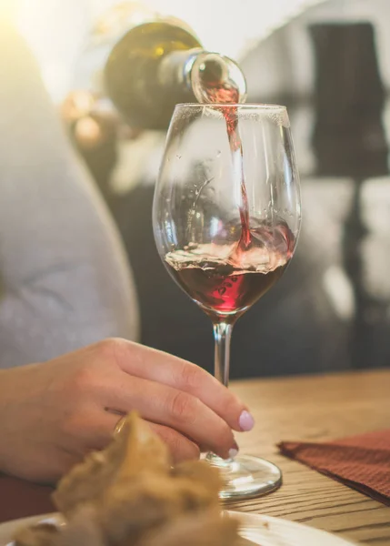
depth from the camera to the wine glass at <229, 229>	25.0 in
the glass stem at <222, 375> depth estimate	26.0 in
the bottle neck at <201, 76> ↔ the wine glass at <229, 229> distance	4.5 in
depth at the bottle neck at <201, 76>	27.7 in
